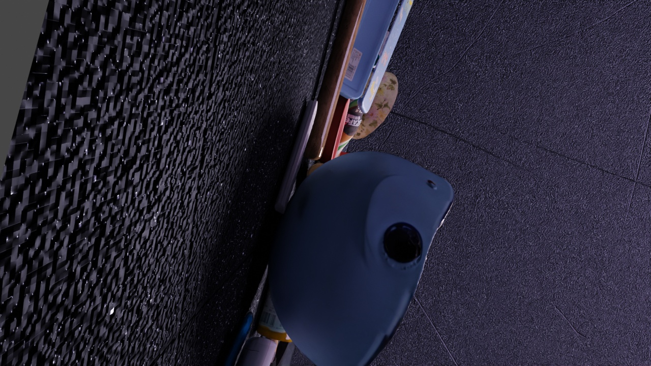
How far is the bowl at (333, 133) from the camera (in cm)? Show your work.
Opposite edges: (346, 98), (325, 162)
Actual size: about 10.7 cm
Apparent size = sqrt((346 - 325)^2 + (162 - 98)^2) = 67 px
Focal length: about 470 px
Depth = focal length * actual size / apparent size = 470 * 10.7 / 67 = 75.1 cm
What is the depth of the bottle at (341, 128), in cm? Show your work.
Opposite edges: (341, 96), (314, 166)
Actual size: about 13.5 cm
Apparent size = sqrt((341 - 314)^2 + (166 - 96)^2) = 75 px
Depth = focal length * actual size / apparent size = 470 * 13.5 / 75 = 84.6 cm
